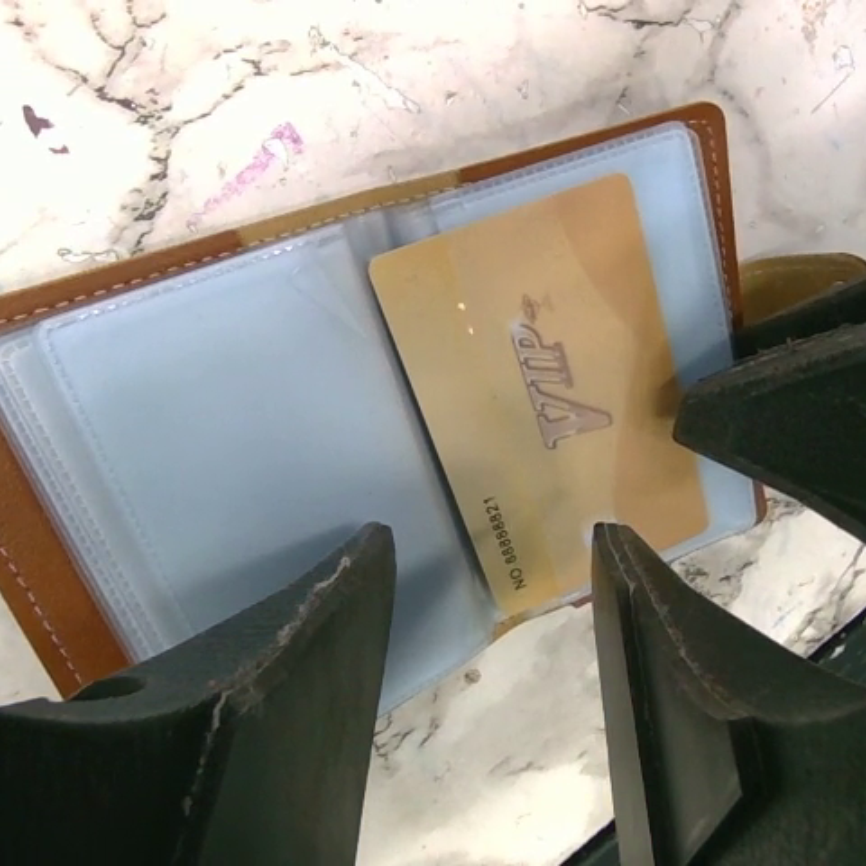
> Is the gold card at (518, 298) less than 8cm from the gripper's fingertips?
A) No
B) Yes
B
